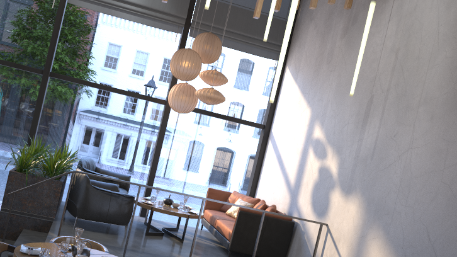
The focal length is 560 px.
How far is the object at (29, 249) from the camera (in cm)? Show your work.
Opposite edges: (20, 248), (40, 252)
Actual size ≈ 18.0 cm
Size in pixels = sqrt((40 - 20)^2 + (252 - 248)^2) = 20 px
Depth = focal length * actual size / size in pixels = 560 * 18.0 / 20 = 504.0 cm
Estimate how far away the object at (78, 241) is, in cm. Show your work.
Opposite edges: (77, 227), (78, 253)
Actual size ≈ 23.4 cm
Size in pixels = sqrt((78 - 77)^2 + (253 - 227)^2) = 26 px
Depth = focal length * actual size / size in pixels = 560 * 23.4 / 26 = 504.0 cm
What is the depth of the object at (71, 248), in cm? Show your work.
Opposite edges: (58, 249), (92, 249)
Actual size ≈ 31.7 cm
Size in pixels = 92 - 58 = 34 px
Depth = focal length * actual size / size in pixels = 560 * 31.7 / 34 = 522.1 cm
